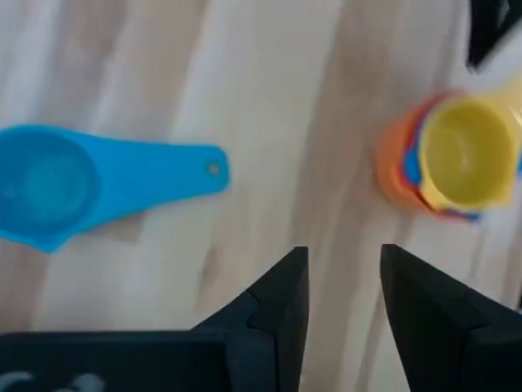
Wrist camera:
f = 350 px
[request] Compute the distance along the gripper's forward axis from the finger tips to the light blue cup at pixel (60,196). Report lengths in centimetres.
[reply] around 9.5 centimetres
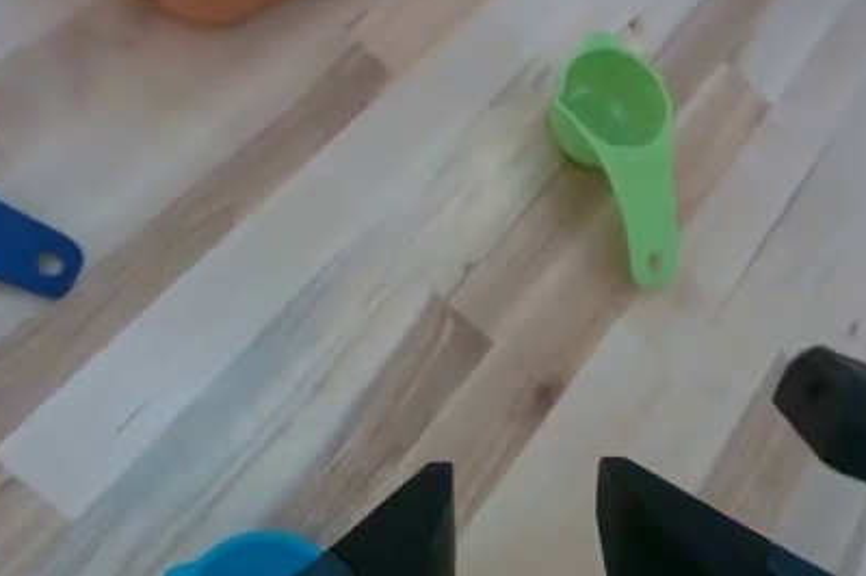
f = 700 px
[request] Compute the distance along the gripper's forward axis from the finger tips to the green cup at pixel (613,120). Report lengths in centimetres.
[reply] around 34.1 centimetres
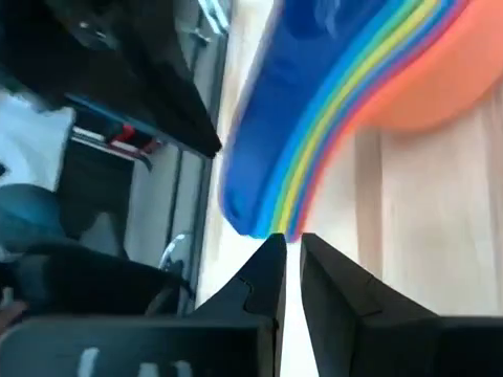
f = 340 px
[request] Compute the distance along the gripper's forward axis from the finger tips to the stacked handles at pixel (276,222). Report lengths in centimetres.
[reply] around 2.5 centimetres
